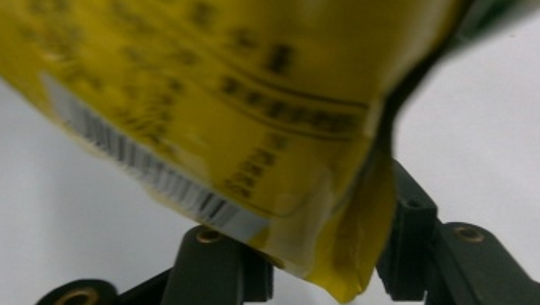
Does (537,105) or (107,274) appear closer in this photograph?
(107,274)

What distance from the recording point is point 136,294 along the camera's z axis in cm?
6.6

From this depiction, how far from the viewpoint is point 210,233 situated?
74mm

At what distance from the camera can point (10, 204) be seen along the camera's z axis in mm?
166

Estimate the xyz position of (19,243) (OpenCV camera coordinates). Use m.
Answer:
(-0.108, 0.039, 0.152)

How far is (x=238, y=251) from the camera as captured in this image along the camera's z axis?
2.72 inches

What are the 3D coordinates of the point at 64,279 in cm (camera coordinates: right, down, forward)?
(-8.2, 5.1, 14.0)

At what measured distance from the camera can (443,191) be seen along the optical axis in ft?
0.490

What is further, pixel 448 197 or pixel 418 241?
pixel 448 197

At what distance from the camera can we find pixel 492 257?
6.0 centimetres

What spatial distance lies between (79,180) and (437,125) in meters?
0.184

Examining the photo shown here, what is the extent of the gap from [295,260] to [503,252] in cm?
4.0

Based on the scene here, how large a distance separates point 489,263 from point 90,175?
17.2cm

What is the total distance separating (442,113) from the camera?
0.180 m

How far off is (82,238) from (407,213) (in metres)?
0.139

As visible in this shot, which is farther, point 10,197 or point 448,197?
point 10,197

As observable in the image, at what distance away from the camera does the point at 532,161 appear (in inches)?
6.09

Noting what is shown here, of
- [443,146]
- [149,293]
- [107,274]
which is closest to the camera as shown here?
[149,293]

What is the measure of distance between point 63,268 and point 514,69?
0.258 meters

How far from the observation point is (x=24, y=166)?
18.0cm

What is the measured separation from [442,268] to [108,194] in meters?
0.149

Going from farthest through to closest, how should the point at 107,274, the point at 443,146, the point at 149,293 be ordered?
the point at 443,146 > the point at 107,274 > the point at 149,293

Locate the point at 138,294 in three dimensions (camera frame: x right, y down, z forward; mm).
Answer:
(-25, 27, 66)
